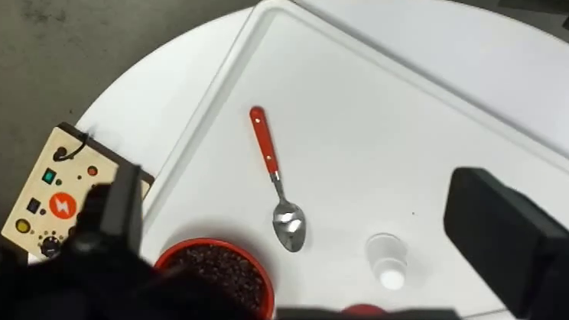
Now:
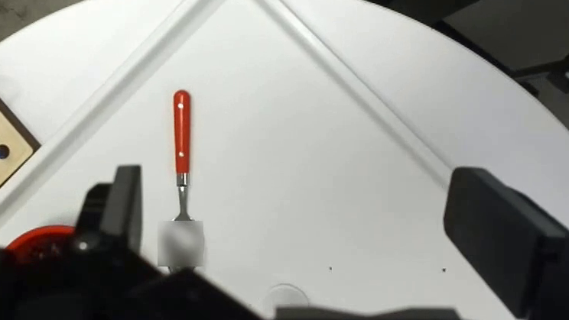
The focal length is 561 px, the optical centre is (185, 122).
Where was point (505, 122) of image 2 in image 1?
[536, 65]
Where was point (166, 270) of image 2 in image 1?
[282, 246]
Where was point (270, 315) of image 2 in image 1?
[375, 261]
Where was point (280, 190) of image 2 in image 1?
[357, 164]
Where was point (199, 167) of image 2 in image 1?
[286, 164]
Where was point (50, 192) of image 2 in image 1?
[170, 212]
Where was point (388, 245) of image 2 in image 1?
hidden
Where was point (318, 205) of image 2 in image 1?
[392, 169]
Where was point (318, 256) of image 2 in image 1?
[402, 207]
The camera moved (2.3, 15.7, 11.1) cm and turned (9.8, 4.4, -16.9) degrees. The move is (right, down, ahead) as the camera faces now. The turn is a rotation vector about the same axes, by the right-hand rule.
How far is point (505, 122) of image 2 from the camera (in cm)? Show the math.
In image 1: (536, 65)
Lens distortion: small
With the camera's turn undone = (536, 65) rotated by (-9.8, -4.4, 16.9) degrees = (471, 255)
Shift in y = 255 - 122 = 133 px
Pixels from centre = 255 - 122 = 133 px
Depth = (focal length × move down - pixels from centre × move ahead) / shift = (561 × 15.7 - 133 × 11.1) / 133 = (8807.7 - 1476.3) / 133 = 7331.4 / 133 = 55.1 cm
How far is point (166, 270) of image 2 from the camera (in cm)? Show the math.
In image 1: (282, 246)
Lens distortion: small
With the camera's turn undone = (282, 246) rotated by (-9.8, -4.4, 16.9) degrees = (186, 367)
Shift in y = 367 - 270 = 97 px
Pixels from centre = 367 - 122 = 245 px
Depth = (focal length × move down - pixels from centre × move ahead) / shift = (561 × 15.7 - 245 × 11.1) / 97 = (8807.7 - 2719.5) / 97 = 6088.2 / 97 = 62.8 cm
